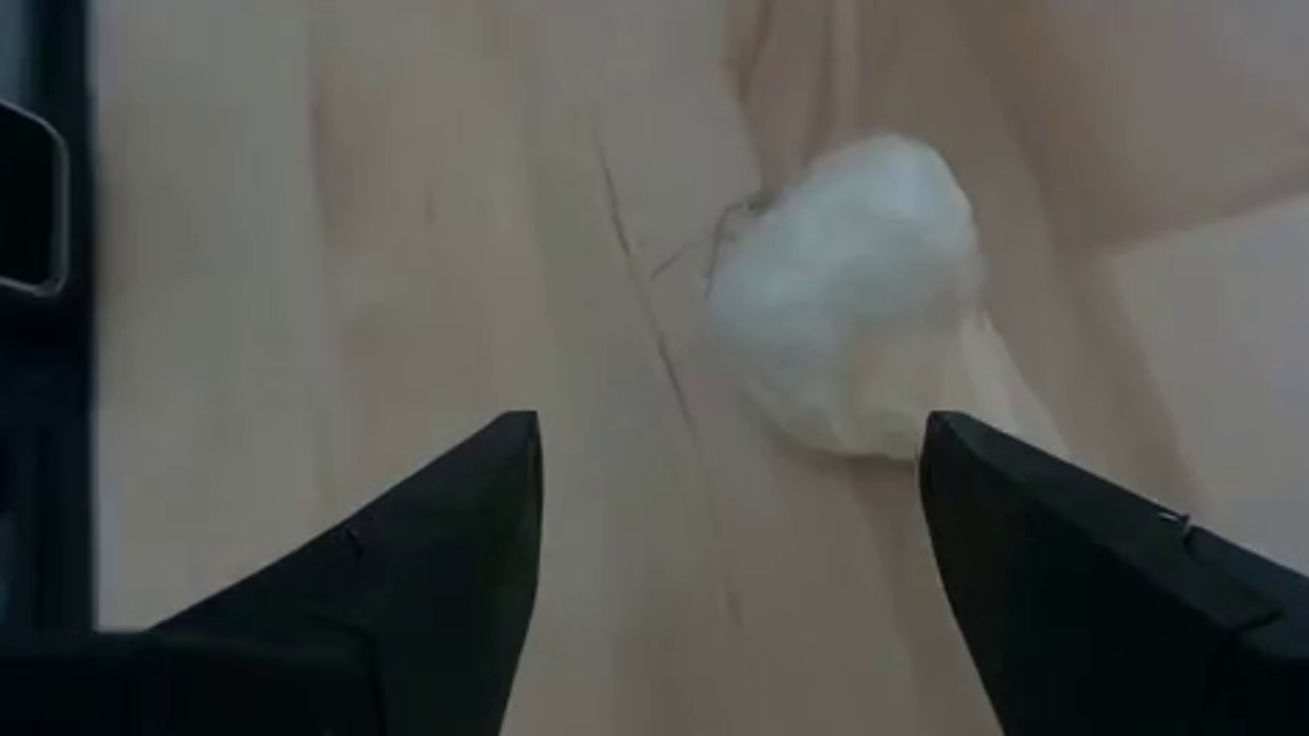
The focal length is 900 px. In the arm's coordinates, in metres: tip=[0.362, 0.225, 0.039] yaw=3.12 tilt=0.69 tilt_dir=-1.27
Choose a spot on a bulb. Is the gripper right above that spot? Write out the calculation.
Bulb: at (847, 296)
Where the gripper would land: (789, 478)
Gap right in the image ≈ 0.014 m
Gap up in the image ≈ 0.022 m
Image right, in the arm's axes = (cos(yaw), sin(yaw)) = (cos(3.12), sin(3.12)) = (-1.000, 0.022)
Image up, in the arm's axes = (-sin(yaw), cos(yaw)) = (-0.022, -1.000)
Move = gap right * image right + gap up * image up = 0.014 * (-1.000, 0.022) + 0.022 * (-0.022, -1.000) = (-0.014, -0.022) m
New position = tip + move = (0.362, 0.225) + (-0.014, -0.022) = (0.348, 0.203) m
Length of the move = sqrt((-0.014)^2 + (-0.022)^2) = 0.026 m
Lined up (within 0.02 m)? 0.026 >= 0.02, so no
